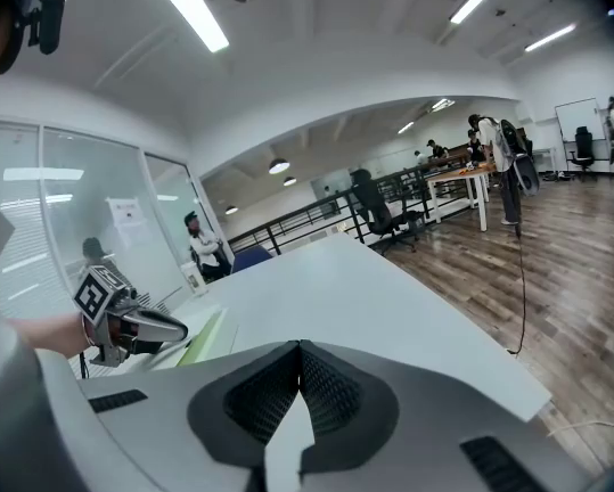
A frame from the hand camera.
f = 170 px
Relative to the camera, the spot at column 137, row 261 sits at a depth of 1.0 m.
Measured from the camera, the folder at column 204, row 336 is 0.3 m away.
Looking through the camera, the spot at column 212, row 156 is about 2.2 m away.
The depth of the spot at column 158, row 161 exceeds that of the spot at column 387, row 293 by 1.2 m.
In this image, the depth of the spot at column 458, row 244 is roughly 1.6 m.
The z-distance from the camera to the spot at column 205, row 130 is 2.2 m.
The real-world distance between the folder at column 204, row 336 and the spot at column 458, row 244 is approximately 2.3 m.
